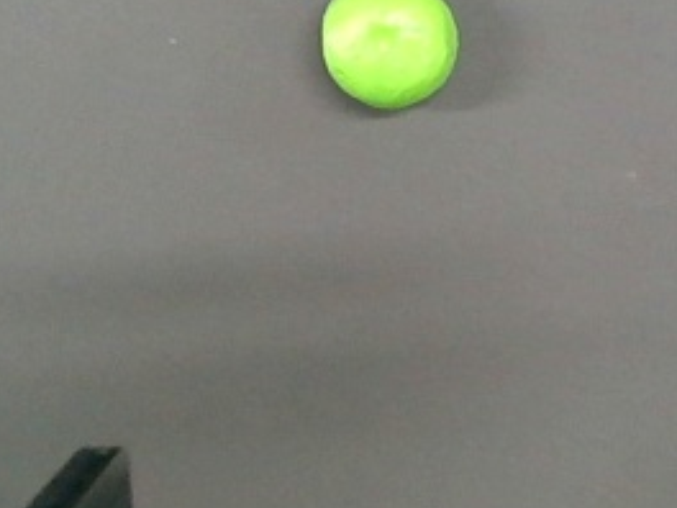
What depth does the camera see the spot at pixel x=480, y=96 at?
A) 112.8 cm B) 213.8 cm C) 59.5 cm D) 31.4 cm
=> C) 59.5 cm
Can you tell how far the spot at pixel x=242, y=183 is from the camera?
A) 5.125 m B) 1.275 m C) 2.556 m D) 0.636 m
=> D) 0.636 m
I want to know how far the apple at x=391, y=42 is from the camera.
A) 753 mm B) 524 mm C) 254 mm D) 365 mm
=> B) 524 mm
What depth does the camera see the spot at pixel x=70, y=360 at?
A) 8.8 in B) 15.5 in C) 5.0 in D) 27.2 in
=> D) 27.2 in
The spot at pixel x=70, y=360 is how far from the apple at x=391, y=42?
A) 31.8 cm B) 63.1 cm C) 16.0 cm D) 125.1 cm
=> A) 31.8 cm
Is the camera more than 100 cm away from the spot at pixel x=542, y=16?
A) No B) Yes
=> A) No
